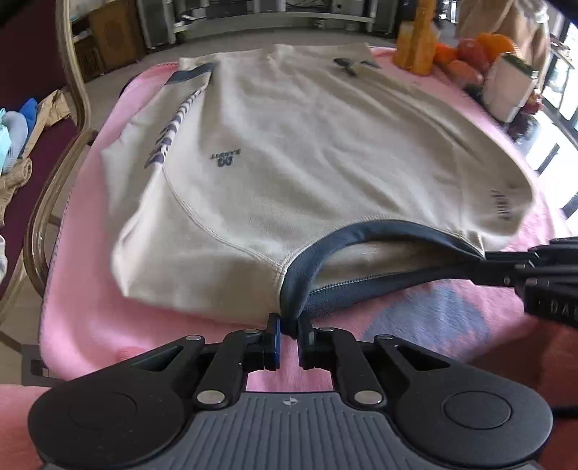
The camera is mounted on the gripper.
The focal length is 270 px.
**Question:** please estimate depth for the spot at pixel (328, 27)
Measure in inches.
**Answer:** 63.7

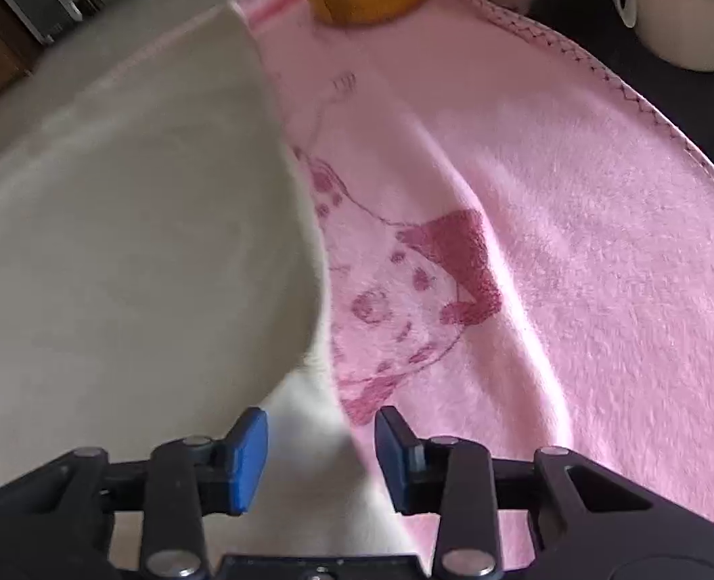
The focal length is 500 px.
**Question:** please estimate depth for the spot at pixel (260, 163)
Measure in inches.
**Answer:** 9.9

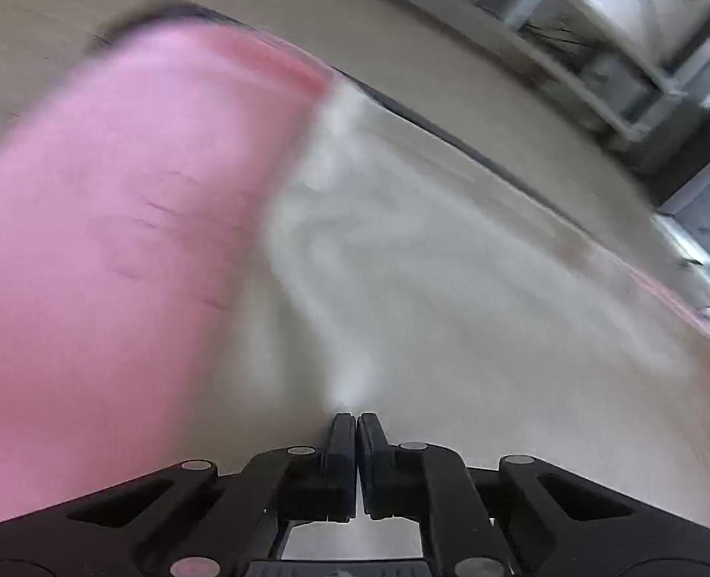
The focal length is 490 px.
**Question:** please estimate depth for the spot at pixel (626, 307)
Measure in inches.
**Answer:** 11.5

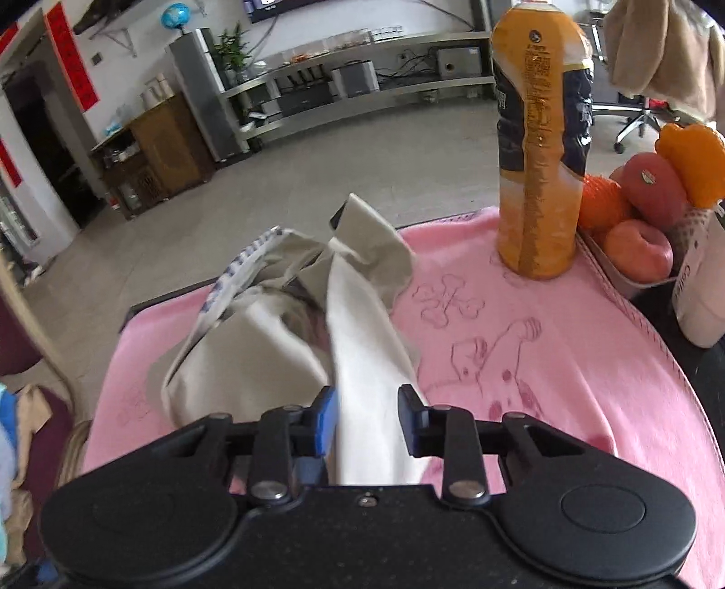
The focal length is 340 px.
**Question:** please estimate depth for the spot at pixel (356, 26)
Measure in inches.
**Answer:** 55.3

